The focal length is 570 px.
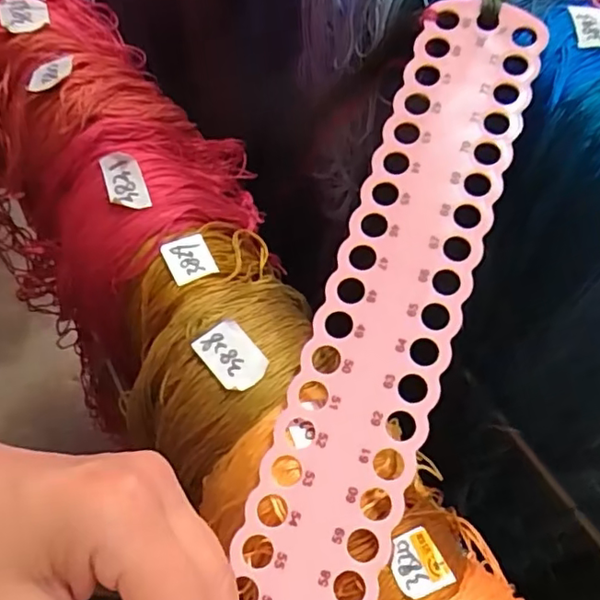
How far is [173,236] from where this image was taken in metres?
0.28

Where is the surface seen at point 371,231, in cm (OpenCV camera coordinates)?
(3.1, -3.0, 25.2)

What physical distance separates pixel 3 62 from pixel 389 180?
22.3 cm

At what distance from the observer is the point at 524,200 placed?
273mm

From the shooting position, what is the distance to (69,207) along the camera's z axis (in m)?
0.29

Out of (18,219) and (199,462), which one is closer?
(199,462)

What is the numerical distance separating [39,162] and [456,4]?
0.22 meters

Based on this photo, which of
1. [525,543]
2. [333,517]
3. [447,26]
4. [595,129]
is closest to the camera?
[333,517]

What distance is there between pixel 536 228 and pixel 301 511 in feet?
0.56

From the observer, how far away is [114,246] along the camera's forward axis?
27.4 cm

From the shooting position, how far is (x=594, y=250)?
256mm

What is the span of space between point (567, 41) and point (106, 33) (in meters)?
0.27

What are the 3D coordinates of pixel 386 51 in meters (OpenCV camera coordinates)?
(0.049, -0.139, 0.326)

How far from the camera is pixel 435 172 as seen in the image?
0.25 meters

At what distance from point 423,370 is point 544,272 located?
0.10m

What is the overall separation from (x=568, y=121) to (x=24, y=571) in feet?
0.86

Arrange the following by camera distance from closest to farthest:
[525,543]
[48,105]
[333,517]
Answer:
[333,517]
[48,105]
[525,543]

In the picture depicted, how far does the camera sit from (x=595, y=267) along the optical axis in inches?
10.14

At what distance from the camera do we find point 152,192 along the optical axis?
11.08 inches

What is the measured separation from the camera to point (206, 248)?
0.28 m

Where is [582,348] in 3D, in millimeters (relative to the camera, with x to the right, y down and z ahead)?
(144, 25, 286)

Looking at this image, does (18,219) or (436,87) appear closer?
(436,87)
